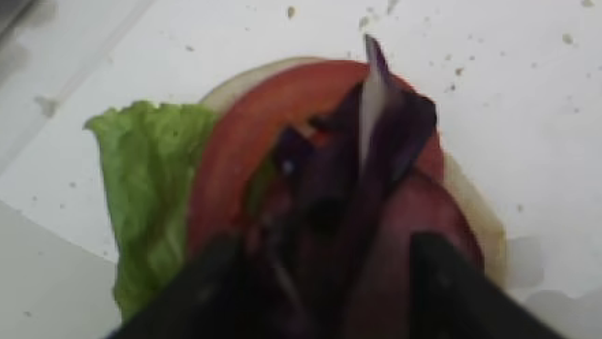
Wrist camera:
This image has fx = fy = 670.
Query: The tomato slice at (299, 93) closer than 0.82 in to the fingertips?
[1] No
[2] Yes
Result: [1] No
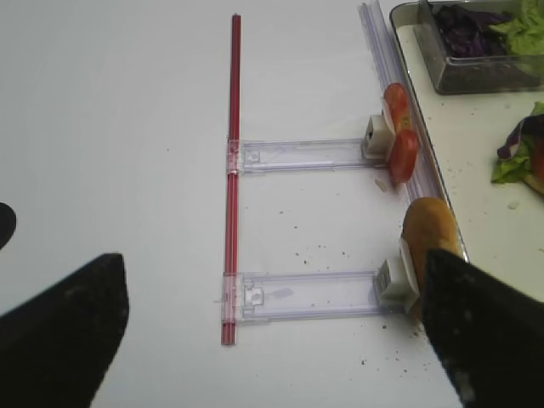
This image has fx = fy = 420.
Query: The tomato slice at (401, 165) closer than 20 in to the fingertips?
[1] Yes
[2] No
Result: [1] Yes
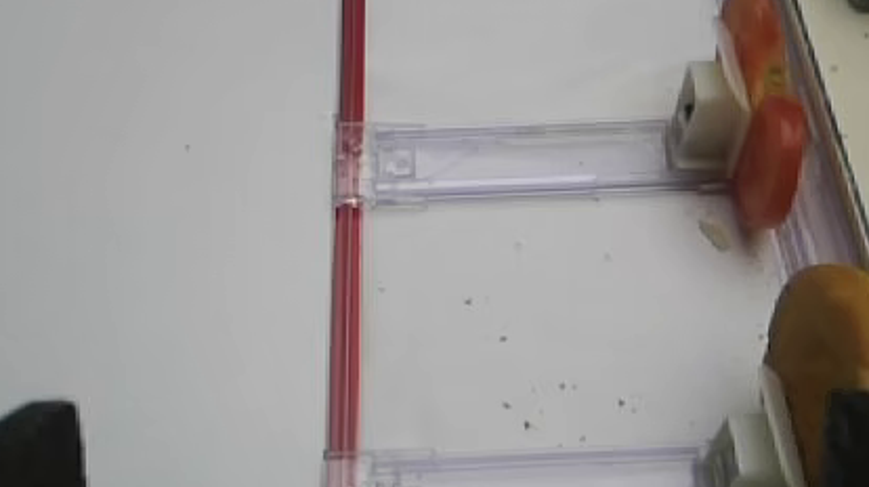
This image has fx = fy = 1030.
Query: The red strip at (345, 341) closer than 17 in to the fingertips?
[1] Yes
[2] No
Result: [1] Yes
